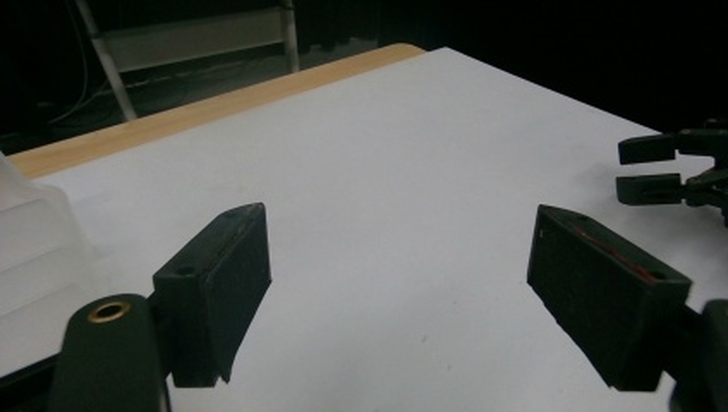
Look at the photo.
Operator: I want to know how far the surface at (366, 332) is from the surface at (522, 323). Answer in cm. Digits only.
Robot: 10.3
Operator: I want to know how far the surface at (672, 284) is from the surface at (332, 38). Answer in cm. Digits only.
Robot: 230.8
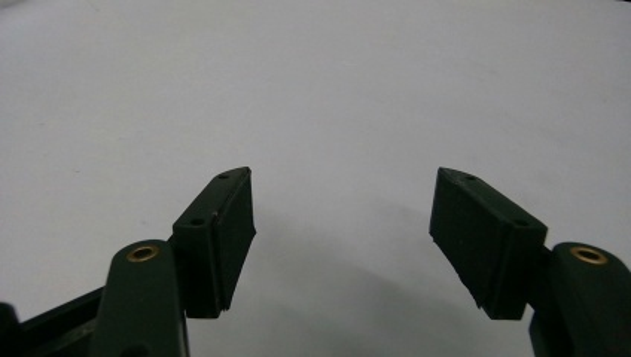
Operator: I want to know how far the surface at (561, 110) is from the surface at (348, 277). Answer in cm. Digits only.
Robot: 16.1
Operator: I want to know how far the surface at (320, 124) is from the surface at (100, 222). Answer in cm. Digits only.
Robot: 11.4
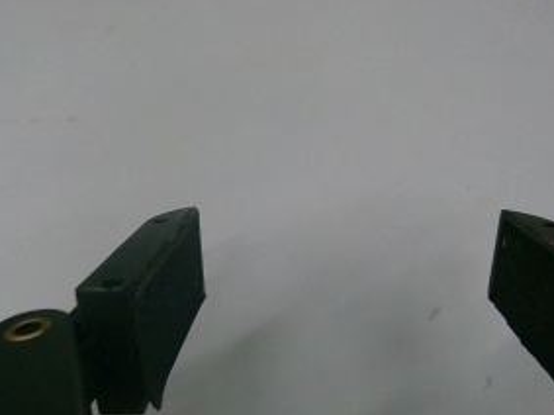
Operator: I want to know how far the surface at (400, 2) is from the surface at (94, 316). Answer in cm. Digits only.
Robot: 24.3
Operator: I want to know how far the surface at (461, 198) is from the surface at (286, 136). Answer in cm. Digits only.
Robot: 7.0
